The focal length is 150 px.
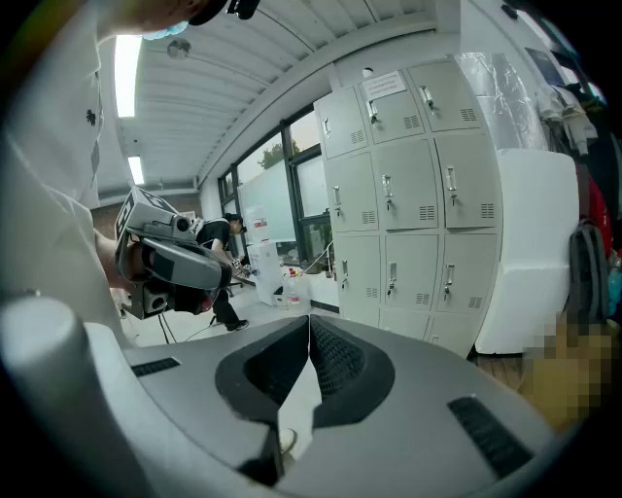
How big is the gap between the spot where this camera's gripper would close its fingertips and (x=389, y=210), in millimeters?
745

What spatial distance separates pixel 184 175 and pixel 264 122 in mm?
3056

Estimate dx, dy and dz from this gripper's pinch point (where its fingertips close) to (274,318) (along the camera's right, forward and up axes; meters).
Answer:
(-0.426, 1.554, -0.823)

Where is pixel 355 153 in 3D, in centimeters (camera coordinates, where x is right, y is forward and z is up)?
(25.0, 71.4, 51.8)

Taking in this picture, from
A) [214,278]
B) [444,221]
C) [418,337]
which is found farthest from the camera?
[418,337]

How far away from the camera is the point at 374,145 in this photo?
2.102 feet

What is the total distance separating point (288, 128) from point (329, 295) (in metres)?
2.376

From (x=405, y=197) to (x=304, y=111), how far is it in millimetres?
1971

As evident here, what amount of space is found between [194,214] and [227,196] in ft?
4.888

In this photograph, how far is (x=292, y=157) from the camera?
184.6 cm

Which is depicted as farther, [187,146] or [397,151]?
[187,146]

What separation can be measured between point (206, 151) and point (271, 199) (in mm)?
2026

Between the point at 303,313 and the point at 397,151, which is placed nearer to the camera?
the point at 397,151

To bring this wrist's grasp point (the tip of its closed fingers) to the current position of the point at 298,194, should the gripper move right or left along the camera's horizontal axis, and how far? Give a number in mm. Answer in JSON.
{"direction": "left", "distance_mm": 149}

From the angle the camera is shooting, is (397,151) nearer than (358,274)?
Yes

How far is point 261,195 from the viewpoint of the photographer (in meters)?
2.502

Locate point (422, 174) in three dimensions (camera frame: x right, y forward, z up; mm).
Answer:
(521, 544, 336)

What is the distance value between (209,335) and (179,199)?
4027 millimetres

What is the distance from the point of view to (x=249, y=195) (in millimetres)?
2762

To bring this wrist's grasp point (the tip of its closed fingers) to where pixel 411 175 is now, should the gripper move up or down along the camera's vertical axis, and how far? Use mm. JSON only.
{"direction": "up", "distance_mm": 391}

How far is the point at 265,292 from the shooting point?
188.8 centimetres

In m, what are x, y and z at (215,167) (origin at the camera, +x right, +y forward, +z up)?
(-2.258, 2.894, 1.883)

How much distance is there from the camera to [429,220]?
1.892 ft

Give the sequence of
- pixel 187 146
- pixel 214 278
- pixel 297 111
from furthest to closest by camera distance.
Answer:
pixel 187 146 > pixel 297 111 > pixel 214 278

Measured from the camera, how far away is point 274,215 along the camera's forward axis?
7.900 ft

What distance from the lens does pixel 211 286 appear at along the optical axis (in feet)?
0.376

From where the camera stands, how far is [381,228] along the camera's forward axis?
73.3 centimetres
